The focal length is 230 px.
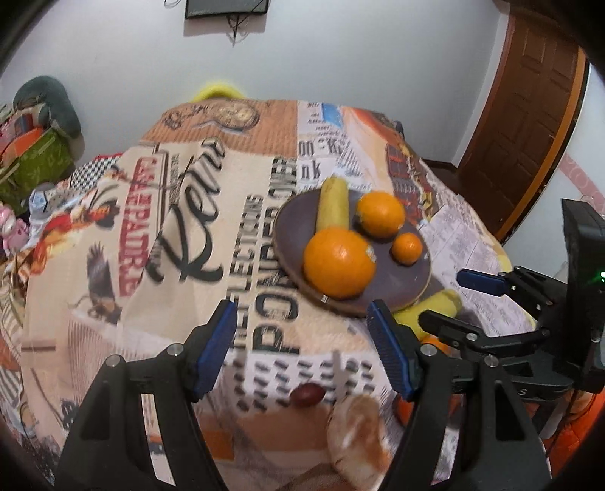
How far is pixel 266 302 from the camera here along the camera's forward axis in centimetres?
21.0

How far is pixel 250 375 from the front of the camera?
0.16 meters

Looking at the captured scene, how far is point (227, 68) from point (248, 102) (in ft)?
2.39

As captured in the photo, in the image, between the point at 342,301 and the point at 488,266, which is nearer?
the point at 342,301

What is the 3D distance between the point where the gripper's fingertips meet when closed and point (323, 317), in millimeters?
89

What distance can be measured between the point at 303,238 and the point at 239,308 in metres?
0.10

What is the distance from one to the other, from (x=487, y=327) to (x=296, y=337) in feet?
0.82

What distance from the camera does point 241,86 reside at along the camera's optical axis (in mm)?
1009

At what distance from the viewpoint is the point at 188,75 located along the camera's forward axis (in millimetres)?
855

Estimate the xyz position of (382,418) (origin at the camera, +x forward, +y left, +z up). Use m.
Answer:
(0.143, -0.065, -0.145)

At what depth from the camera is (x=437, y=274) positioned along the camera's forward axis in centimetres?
27.0

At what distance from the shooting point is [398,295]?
0.23 m

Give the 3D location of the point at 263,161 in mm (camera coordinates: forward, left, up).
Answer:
(378, 67, 140)

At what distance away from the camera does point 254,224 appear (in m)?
0.27

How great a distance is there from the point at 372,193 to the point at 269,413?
10.31 inches

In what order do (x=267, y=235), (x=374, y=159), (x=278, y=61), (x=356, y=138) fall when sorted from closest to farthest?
(x=267, y=235) < (x=374, y=159) < (x=356, y=138) < (x=278, y=61)

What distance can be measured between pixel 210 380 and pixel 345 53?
1.48m

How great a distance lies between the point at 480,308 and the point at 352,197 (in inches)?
9.48

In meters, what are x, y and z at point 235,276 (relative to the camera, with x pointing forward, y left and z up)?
(0.224, 0.067, -0.033)

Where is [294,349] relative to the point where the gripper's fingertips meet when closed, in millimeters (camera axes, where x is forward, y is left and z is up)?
(54, 7, -56)

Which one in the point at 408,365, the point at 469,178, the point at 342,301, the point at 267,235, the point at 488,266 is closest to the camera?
the point at 408,365

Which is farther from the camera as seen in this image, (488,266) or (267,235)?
(488,266)

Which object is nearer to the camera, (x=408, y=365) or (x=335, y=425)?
(x=408, y=365)

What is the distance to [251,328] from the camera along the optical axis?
0.625 feet

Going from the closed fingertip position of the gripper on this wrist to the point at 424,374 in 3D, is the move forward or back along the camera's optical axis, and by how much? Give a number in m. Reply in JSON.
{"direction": "back", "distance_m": 0.068}

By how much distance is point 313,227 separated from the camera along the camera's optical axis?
27.5cm

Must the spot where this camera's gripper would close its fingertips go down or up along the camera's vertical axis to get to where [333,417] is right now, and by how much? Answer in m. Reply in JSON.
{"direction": "down", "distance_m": 0.093}
